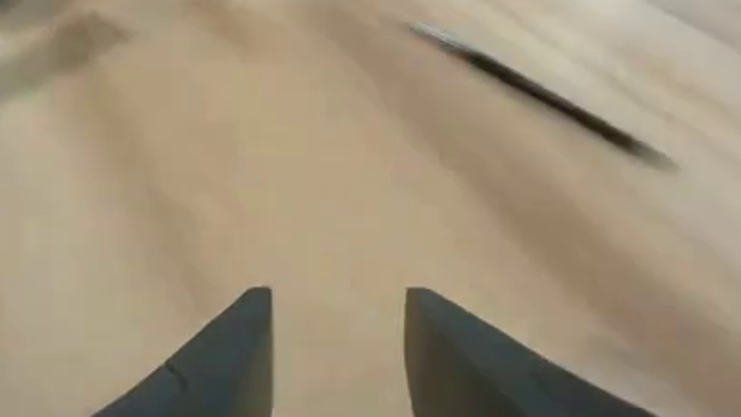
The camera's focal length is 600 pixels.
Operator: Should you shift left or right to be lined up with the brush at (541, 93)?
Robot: Right, judging by the image.
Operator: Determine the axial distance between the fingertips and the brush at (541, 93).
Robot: About 181 mm along the axis.
